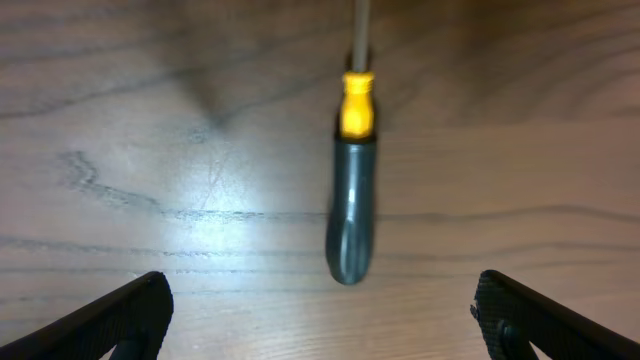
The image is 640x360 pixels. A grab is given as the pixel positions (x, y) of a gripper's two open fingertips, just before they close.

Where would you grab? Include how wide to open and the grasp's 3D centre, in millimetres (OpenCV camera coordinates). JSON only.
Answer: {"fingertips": [[307, 183], [394, 179]], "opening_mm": 39, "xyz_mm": [15, 1, 142]}

